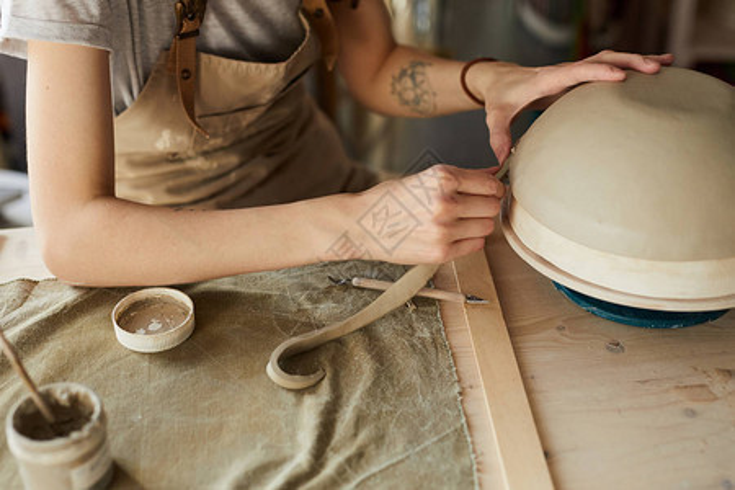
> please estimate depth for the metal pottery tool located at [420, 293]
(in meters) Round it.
Its depth is about 0.93 m.
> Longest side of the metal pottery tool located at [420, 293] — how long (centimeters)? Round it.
Around 14 cm long.
